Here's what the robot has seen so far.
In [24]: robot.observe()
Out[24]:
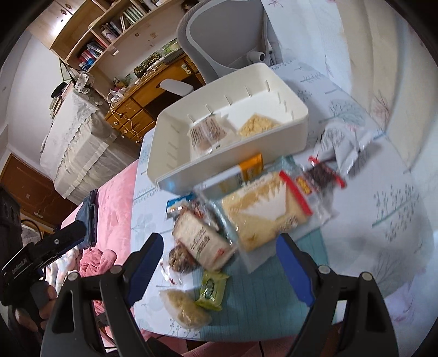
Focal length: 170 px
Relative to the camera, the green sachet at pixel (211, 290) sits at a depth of 23.9 centimeters.
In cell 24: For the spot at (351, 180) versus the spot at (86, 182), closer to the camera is the spot at (351, 180).
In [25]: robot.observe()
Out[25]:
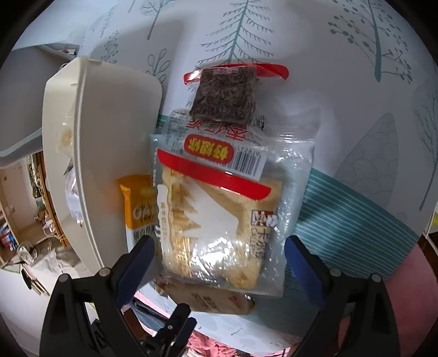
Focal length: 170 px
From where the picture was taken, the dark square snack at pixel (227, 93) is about 9.4 centimeters away.
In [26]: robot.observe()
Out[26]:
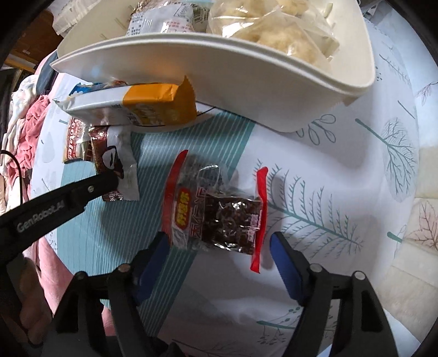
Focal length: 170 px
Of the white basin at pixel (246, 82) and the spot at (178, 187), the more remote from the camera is the spot at (178, 187).
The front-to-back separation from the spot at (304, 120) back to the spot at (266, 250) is 4.4 centimeters.
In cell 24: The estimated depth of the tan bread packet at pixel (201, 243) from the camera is 27.6 centimeters.
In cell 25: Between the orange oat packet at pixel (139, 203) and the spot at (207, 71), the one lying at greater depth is the orange oat packet at pixel (139, 203).
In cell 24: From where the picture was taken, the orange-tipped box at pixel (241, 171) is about 25.8 centimeters away.
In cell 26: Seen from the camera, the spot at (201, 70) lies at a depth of 7.5 centimeters.
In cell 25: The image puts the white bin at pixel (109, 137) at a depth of 9.2 centimeters.
